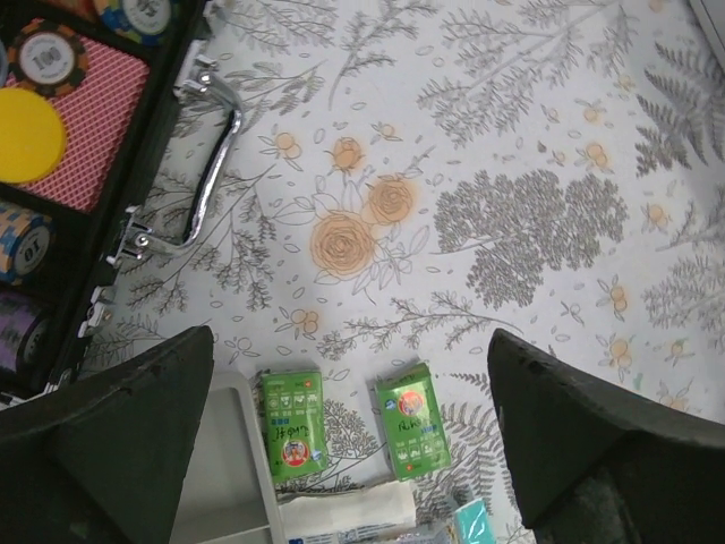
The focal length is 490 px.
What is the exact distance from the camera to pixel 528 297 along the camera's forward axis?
1.045ft

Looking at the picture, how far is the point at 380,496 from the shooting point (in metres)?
0.297

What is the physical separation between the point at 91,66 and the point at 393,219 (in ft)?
0.624

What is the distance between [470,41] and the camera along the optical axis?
1.025 ft

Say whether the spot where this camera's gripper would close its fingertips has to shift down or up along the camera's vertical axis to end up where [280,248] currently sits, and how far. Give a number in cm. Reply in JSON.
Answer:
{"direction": "up", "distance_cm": 3.4}

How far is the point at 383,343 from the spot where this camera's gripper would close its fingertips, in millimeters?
160

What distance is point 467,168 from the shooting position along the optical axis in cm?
31.3

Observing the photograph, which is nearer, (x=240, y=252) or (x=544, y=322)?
(x=240, y=252)

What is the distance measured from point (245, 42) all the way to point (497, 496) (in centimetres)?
32.8

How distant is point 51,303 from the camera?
0.254 m

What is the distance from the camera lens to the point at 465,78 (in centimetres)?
31.2

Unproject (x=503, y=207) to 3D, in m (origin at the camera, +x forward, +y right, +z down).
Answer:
(0.316, 0.091, -0.041)

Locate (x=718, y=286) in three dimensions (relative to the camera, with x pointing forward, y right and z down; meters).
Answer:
(0.337, 0.246, 0.010)

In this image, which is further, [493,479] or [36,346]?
[493,479]

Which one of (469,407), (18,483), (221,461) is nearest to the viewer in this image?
(18,483)

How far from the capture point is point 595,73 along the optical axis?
0.324m

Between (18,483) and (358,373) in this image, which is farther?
(358,373)

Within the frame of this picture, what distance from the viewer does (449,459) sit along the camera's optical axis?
29.6 cm

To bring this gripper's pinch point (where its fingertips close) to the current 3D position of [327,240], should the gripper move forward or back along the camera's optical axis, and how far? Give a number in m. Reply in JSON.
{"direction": "forward", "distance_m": 0.152}

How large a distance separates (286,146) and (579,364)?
0.776 ft

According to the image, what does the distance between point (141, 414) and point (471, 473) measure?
0.265 meters

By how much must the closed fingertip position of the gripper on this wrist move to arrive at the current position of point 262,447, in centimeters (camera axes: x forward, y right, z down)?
(11.4, -5.0, 7.5)

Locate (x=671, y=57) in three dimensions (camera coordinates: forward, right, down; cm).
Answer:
(33.1, 20.8, -14.5)

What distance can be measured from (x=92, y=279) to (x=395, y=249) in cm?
17.2

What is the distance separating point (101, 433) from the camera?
0.273 feet

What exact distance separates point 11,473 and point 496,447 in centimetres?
30.1

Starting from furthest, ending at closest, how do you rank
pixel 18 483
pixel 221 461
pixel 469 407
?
pixel 469 407 > pixel 221 461 > pixel 18 483
